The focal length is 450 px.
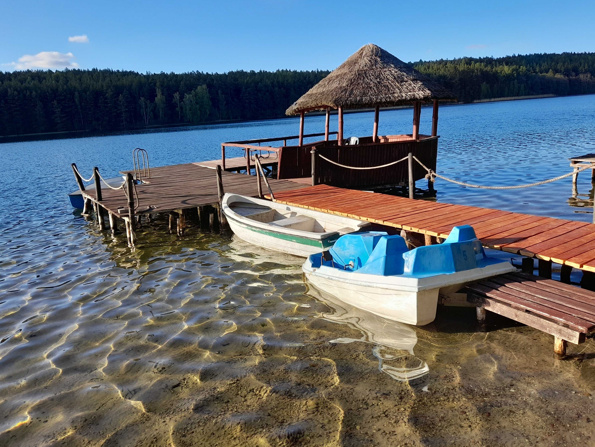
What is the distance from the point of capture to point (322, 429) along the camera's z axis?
409 centimetres

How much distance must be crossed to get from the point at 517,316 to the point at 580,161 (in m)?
12.5

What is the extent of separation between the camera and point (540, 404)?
4.23 m

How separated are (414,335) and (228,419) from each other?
2695 millimetres

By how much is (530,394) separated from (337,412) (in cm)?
191

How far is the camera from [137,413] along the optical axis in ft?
14.9

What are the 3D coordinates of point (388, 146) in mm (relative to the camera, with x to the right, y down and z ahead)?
(3136, -2636, 15243)

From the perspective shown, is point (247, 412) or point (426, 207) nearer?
point (247, 412)

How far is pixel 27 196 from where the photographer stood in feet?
66.9

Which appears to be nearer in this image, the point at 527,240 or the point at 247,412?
the point at 247,412

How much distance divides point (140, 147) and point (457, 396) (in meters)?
49.6

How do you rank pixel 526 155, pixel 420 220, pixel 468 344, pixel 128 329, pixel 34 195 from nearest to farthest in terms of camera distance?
1. pixel 468 344
2. pixel 128 329
3. pixel 420 220
4. pixel 34 195
5. pixel 526 155

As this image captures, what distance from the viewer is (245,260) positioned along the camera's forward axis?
9694 millimetres

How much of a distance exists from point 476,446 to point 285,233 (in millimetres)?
5868

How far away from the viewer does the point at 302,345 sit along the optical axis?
578cm

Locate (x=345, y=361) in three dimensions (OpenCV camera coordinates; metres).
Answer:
(0.57, 1.62, 5.30)

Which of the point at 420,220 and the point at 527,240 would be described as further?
the point at 420,220

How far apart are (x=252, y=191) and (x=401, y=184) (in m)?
5.69

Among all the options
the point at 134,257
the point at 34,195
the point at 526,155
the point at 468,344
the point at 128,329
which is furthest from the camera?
the point at 526,155

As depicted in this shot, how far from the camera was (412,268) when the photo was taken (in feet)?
18.8

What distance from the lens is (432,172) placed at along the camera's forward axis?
10743 millimetres

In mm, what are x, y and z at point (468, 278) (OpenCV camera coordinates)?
(2212, 703, 5741)

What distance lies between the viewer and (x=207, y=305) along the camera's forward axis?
7.30 m
